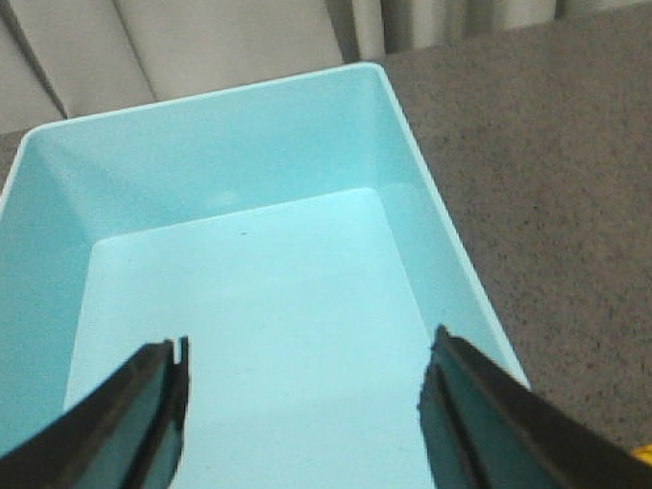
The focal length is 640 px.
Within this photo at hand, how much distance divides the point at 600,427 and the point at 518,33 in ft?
1.38

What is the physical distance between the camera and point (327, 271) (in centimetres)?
43.0

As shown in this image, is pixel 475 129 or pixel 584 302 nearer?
pixel 584 302

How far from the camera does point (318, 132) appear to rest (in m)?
0.45

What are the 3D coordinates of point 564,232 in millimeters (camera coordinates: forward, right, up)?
(432, 156, 8)

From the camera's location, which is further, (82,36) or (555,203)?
(82,36)

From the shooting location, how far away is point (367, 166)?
471mm

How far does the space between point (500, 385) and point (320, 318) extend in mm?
309

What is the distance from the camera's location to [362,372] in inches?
14.59

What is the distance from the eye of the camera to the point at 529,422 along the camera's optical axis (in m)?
0.09

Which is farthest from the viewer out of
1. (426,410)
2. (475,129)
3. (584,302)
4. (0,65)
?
(0,65)

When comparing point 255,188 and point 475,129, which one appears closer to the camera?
point 255,188

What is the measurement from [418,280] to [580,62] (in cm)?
31.4

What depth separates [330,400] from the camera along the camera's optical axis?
1.180ft

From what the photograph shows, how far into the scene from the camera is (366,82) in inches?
16.75

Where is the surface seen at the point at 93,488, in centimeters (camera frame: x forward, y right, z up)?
(7.9, -2.8, -3.0)

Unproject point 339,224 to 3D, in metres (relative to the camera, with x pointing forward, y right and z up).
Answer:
(0.461, 0.010, 0.015)

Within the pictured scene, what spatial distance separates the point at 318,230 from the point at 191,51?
25.9 cm

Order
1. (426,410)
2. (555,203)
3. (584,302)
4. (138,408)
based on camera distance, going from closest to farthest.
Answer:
(138,408) → (426,410) → (584,302) → (555,203)

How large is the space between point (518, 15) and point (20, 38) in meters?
0.47

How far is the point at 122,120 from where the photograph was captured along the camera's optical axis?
1.379 ft

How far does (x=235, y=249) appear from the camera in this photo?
1.496 feet

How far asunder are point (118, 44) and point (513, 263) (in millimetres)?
394
